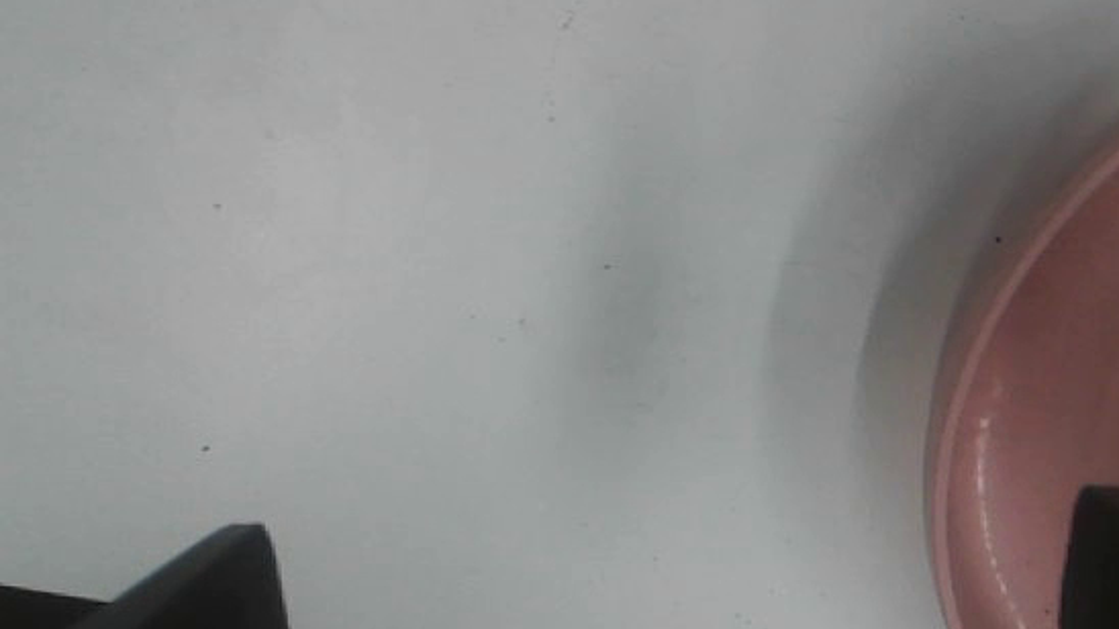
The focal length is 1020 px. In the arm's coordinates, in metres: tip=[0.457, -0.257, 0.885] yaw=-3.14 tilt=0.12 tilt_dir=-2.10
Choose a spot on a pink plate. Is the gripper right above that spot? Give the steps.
Pink plate: at (1022, 476)
Spot straight below the gripper: (609, 301)
Gap right in the image ≈ 0.104 m
Gap up in the image ≈ -0.044 m
Image right, in the arm's axes = (cos(yaw), sin(yaw)) = (cos(-3.14), sin(-3.14)) = (-1.000, -0.002)
Image up, in the arm's axes = (-sin(yaw), cos(yaw)) = (0.002, -1.000)
Move = gap right × image right + gap up × image up = 0.104 × (-1.000, -0.002) + (-0.044) × (0.002, -1.000) = (-0.104, 0.044) m
Target = tip + move = (0.457, -0.257) + (-0.104, 0.044) = (0.353, -0.213) m
Length of the move = √((-0.104)² + 0.044²) = 0.113 m
Lined up (within 0.02 m)? 0.113 ≥ 0.02, so no
